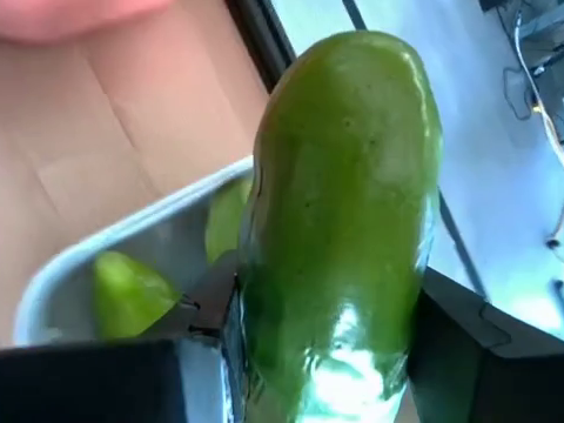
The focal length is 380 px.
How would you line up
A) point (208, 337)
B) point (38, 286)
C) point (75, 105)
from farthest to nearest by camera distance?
1. point (75, 105)
2. point (38, 286)
3. point (208, 337)

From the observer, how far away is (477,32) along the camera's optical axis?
2.08 m

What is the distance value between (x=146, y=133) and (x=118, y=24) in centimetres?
6.2

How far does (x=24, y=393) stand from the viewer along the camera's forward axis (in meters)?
0.04

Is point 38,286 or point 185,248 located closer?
point 38,286

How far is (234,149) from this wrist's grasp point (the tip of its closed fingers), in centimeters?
14.3

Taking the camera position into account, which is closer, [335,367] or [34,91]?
[335,367]

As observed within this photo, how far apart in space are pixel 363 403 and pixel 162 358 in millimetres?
52

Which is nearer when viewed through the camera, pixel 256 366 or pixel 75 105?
pixel 256 366

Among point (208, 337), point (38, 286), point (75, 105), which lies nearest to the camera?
point (208, 337)

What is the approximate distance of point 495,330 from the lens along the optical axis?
2.51 inches

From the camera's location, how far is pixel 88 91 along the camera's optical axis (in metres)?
0.20

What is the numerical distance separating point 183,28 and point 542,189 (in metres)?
2.47

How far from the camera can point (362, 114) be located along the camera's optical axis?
0.214ft

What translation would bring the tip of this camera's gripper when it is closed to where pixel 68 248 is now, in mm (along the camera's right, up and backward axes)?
(-112, 1, -71)

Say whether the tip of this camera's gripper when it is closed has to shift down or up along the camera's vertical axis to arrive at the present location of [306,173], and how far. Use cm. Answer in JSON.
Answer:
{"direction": "up", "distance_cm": 2.5}

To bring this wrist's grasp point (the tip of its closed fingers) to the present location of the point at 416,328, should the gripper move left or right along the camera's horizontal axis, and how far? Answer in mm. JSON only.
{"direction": "right", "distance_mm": 18}

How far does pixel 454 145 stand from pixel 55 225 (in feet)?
6.15

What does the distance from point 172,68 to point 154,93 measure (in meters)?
0.02

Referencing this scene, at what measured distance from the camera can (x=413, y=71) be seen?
2.71 inches

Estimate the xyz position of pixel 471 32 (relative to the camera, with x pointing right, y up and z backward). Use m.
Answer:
(1.033, 0.975, -2.049)

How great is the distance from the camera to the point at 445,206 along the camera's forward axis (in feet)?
5.50

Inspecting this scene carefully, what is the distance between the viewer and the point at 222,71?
239mm

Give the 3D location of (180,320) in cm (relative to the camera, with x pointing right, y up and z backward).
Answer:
(-1.8, -1.9, -6.8)

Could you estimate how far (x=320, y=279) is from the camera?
0.07 metres

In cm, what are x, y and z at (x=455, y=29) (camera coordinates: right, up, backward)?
(90.4, 94.7, -196.5)
